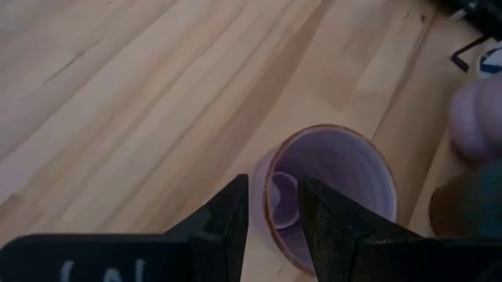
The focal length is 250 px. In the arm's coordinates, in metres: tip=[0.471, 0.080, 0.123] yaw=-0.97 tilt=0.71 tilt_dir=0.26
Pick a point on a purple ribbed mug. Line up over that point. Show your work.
Purple ribbed mug: at (326, 153)
Going straight down, the gripper lands at: (262, 193)
Gap right in the picture ~ 0.051 m
Gap up in the picture ~ 0.030 m
Picture right, in the arm's axes = (cos(yaw), sin(yaw)) = (cos(-0.97), sin(-0.97)) = (0.565, -0.825)
Picture up, in the arm's axes = (-sin(yaw), cos(yaw)) = (0.825, 0.565)
Move = gap right * picture right + gap up * picture up = 0.051 * (0.565, -0.825) + 0.030 * (0.825, 0.565) = (0.054, -0.025) m
New position = tip + move = (0.471, 0.080) + (0.054, -0.025) = (0.525, 0.055) m
Distance to move = sqrt(0.054**2 + (-0.025)**2) = 0.060 m
Already lined up (within 0.02 m)? 0.060 >= 0.02, so no
